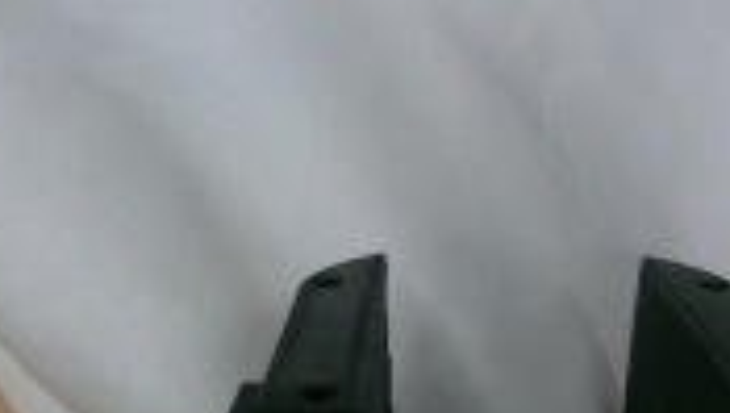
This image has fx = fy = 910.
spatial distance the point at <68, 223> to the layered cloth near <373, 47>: 57 mm
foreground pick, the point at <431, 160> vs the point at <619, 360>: the point at <619, 360>
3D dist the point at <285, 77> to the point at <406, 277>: 46 mm
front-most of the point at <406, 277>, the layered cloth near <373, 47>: the point at <406, 277>
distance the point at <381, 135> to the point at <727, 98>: 57 mm
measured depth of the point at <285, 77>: 153 mm
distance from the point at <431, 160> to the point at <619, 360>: 47 mm
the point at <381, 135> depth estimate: 146 mm
